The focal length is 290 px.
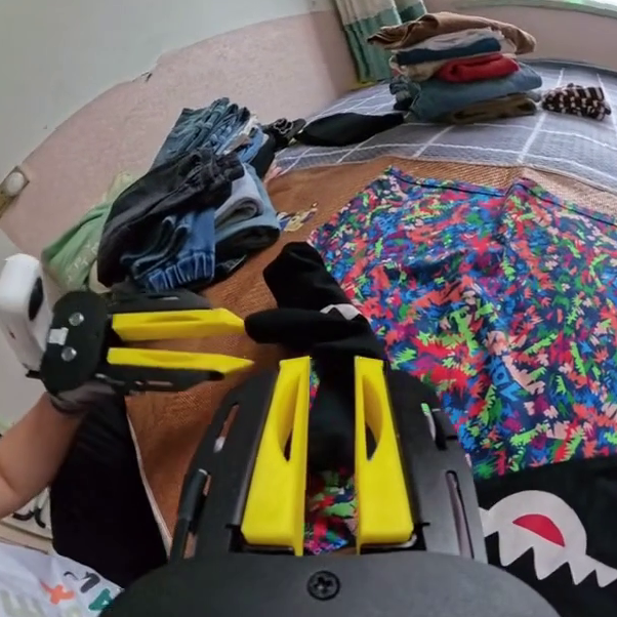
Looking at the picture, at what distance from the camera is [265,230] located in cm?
53.7

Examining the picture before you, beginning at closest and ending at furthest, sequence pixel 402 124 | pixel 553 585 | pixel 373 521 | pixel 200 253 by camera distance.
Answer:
pixel 373 521 < pixel 553 585 < pixel 200 253 < pixel 402 124

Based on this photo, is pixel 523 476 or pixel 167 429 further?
pixel 167 429

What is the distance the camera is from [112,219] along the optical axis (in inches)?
22.75

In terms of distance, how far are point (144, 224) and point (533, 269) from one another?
59.5cm

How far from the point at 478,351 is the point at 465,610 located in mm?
252

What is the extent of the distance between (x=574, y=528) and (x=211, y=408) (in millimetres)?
388

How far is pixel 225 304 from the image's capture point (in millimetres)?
464

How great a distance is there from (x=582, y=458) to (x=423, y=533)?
209 millimetres

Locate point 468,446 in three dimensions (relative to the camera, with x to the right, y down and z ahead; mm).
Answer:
(129, 108, 191)

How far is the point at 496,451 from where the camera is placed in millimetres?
176

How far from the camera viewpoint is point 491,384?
0.702 ft

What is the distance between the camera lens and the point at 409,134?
0.627 meters

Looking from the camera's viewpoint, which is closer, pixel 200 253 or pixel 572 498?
pixel 572 498

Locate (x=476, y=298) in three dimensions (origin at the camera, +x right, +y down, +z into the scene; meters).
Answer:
(0.174, -0.016, 0.273)

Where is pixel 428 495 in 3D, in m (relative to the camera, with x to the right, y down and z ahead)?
(0.029, 0.045, 0.056)

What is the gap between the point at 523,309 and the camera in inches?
9.62

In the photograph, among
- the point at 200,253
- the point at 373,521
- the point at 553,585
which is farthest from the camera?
the point at 200,253

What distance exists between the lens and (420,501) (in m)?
0.055

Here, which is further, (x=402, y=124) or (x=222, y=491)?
(x=402, y=124)

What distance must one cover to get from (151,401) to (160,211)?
0.322 metres

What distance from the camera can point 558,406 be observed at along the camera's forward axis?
0.562 ft

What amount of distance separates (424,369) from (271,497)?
0.223m
